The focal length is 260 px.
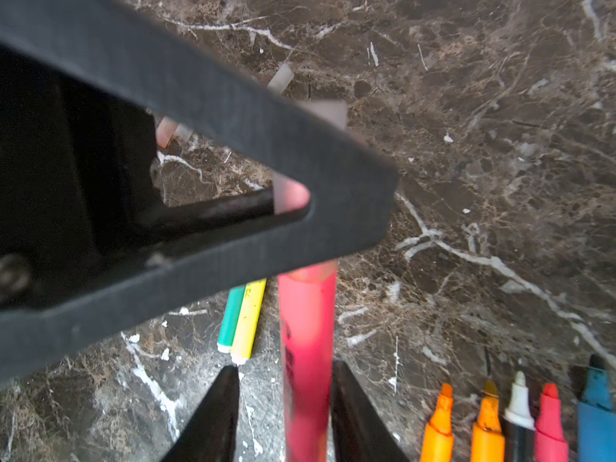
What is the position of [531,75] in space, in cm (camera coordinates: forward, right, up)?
(21.8, 17.2, 11.2)

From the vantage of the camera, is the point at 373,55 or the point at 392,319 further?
the point at 373,55

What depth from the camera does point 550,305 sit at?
0.184 metres

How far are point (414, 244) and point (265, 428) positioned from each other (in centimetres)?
17.5

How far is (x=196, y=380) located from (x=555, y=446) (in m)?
0.241

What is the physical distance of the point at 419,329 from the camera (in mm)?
194

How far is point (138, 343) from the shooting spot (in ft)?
0.766

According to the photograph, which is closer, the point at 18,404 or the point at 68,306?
the point at 68,306

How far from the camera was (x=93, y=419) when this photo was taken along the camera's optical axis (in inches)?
8.90

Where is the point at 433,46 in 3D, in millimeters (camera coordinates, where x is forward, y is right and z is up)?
(240, 110, 152)

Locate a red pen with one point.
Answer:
(308, 340)

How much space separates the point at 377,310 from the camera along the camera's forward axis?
202 mm

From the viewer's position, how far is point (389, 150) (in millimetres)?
227

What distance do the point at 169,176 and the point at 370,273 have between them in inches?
8.82

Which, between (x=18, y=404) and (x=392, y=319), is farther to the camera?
(x=18, y=404)

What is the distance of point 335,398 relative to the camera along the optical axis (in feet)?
0.283

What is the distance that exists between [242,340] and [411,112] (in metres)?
0.226

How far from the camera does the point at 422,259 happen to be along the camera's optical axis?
204 mm
